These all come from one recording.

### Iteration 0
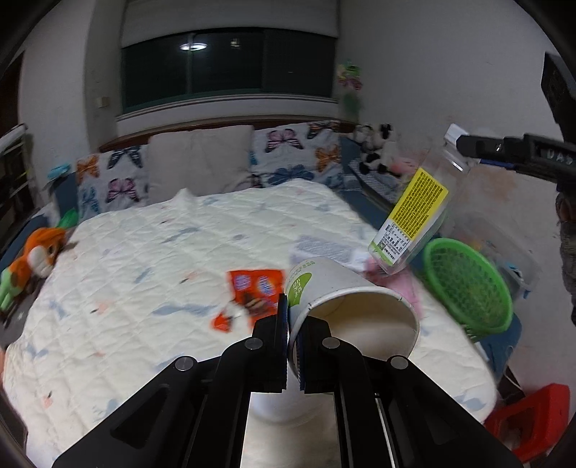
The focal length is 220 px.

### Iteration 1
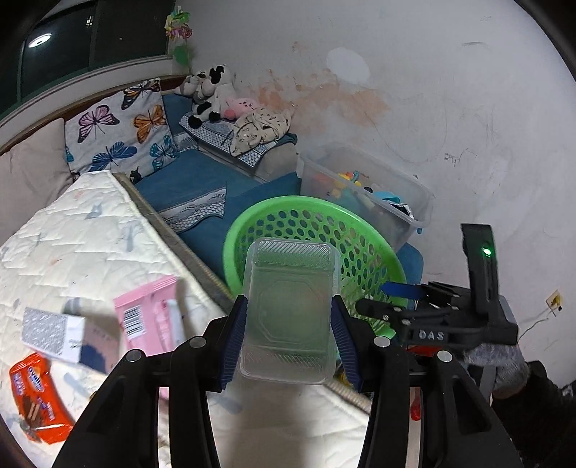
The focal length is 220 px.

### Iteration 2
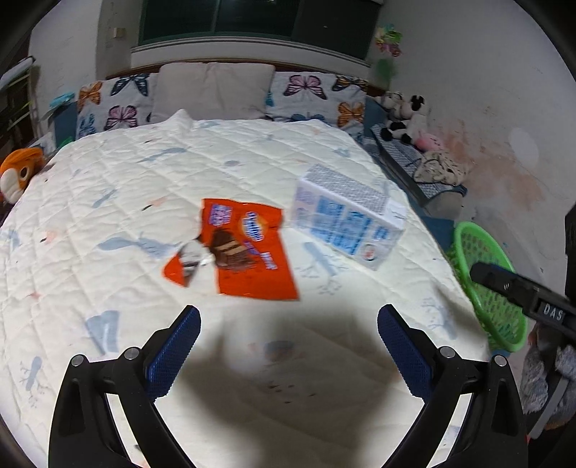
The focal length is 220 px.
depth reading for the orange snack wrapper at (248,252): 191 mm
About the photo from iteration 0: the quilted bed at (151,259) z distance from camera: 366 mm
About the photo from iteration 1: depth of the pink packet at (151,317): 163 mm
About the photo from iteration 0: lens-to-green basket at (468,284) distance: 442 mm
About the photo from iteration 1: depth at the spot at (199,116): 989 mm
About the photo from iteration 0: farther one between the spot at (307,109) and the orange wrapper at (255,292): The spot at (307,109)
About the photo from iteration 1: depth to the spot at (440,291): 212 mm
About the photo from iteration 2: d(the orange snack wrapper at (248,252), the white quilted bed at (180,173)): 184 mm
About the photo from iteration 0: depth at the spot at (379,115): 1333 mm
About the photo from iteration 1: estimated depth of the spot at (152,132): 847 mm
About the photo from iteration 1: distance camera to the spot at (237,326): 91 mm
